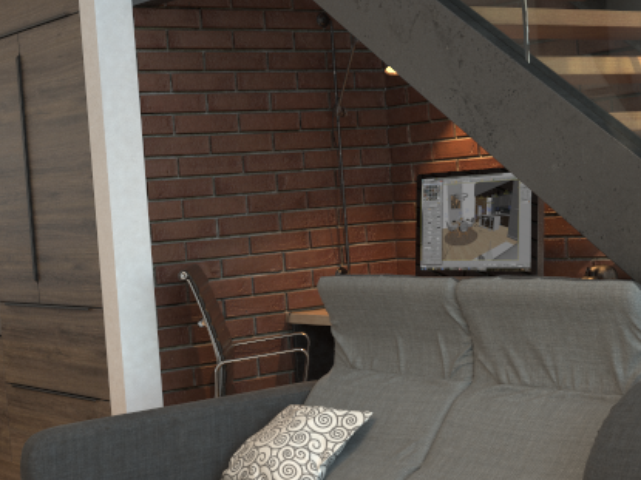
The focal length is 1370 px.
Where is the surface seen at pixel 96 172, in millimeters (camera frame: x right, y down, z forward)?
(-861, -262, 5303)

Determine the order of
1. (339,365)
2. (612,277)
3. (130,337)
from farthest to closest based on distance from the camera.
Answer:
(130,337)
(612,277)
(339,365)

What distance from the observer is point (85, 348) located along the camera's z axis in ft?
18.1

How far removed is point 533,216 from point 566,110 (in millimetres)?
1630

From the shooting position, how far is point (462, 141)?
561 cm

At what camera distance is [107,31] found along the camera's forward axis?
5.23 metres

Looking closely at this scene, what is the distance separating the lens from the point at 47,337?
581 cm

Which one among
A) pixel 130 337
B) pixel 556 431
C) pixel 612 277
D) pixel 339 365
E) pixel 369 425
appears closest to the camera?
pixel 556 431

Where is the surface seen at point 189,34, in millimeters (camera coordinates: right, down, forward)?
(-518, -813, 5438)

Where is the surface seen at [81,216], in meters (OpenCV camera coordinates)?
(-0.95, -0.09, 5.45)

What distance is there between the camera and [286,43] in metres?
5.71

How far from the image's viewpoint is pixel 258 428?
406cm

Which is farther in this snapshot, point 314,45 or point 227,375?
point 314,45

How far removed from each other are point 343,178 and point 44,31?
1.36 meters

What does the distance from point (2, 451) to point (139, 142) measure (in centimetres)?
185

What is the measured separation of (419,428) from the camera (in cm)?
366

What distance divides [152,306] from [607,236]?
2.40m

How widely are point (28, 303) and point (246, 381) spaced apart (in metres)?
1.10

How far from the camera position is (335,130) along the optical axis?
5.85 metres

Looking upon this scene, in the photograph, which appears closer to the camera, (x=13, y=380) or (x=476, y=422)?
(x=476, y=422)

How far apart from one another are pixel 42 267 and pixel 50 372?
1.46 ft

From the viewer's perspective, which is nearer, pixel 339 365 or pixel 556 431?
pixel 556 431

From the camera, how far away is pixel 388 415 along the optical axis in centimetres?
379
